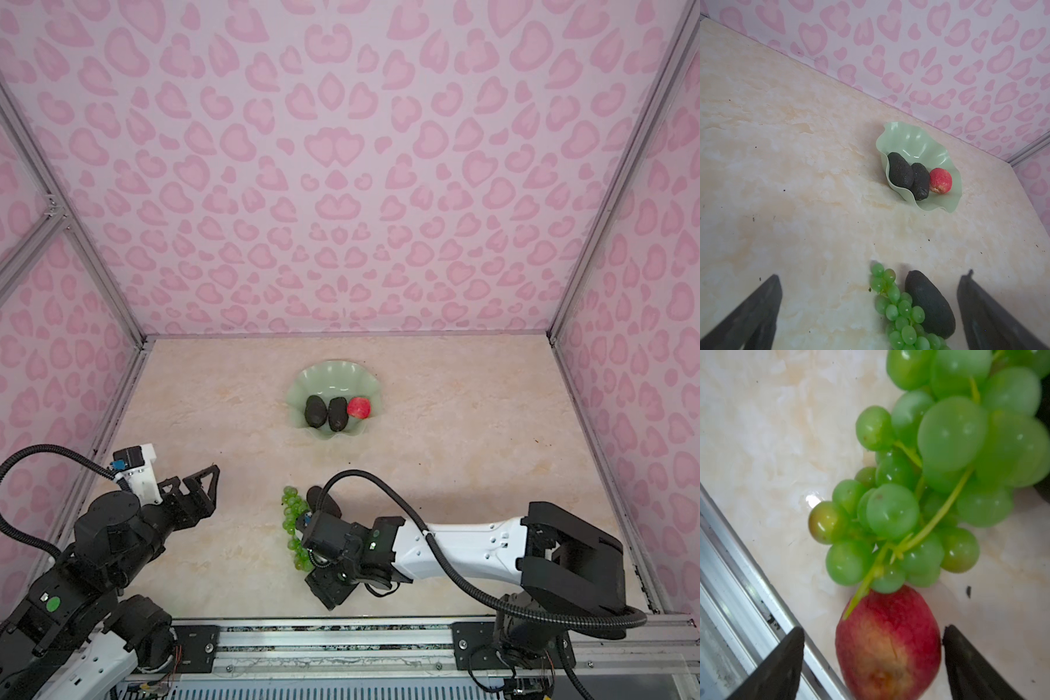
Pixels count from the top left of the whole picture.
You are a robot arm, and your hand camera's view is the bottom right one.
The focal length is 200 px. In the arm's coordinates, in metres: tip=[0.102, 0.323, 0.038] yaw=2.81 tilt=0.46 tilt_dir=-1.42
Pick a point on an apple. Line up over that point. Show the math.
Apple: at (888, 647)
Going straight down, the gripper lands at: (869, 637)
Gap right in the image ≈ 0.011 m
Gap up in the image ≈ 0.006 m, ignoring height (the point only appears below the landing spot because of the viewpoint)
Image right, in the arm's axes = (cos(yaw), sin(yaw)) = (cos(2.81), sin(2.81)) = (-0.946, 0.326)
Image up, in the arm's axes = (-sin(yaw), cos(yaw)) = (-0.326, -0.946)
Move = gap right × image right + gap up × image up = 0.011 × (-0.946, 0.326) + 0.006 × (-0.326, -0.946) = (-0.012, -0.002) m
Target = tip + move = (0.102, 0.323) + (-0.012, -0.002) = (0.090, 0.321) m
Distance to move = √((-0.012)² + (-0.002)²) = 0.012 m
Lined up before the move (within 0.02 m)? 0.012 < 0.02, so yes
